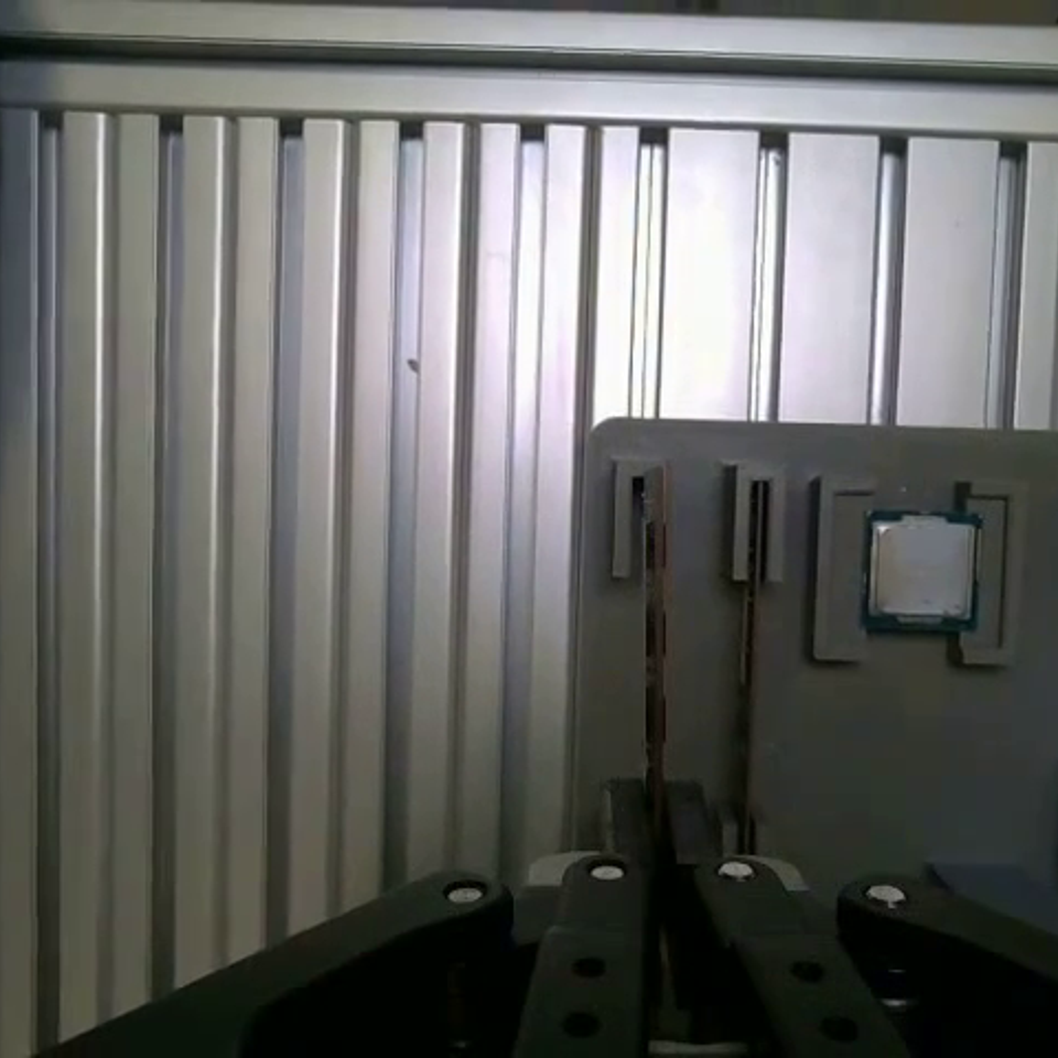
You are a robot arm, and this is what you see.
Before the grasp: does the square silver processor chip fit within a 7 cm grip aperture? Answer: Yes
